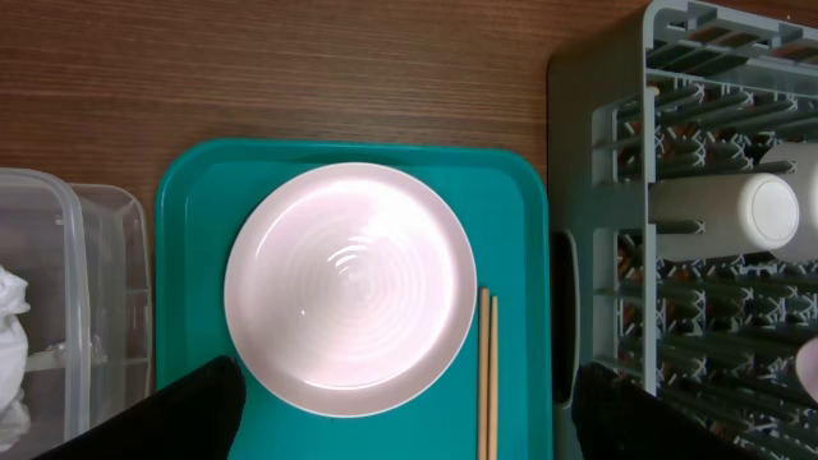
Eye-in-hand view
How far must you still advance to be level with the round pale plate near <350, 280>? [cm] A rough figure will do.

20 cm

Is the teal tray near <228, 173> less than 50 cm from the gripper's fingertips? (yes/no)

yes

What advance is still needed to bring the fingertips level with the thin wooden chopstick near <483, 291>? [cm] A rough figure will do.

22 cm

which way to nudge the arm for the round pale plate near <350, 280>, left or right

left

Looking at the image, how far left or right of the fingertips is the thin wooden chopstick near <483, 291>? [cm] A rough figure will do.

6 cm right

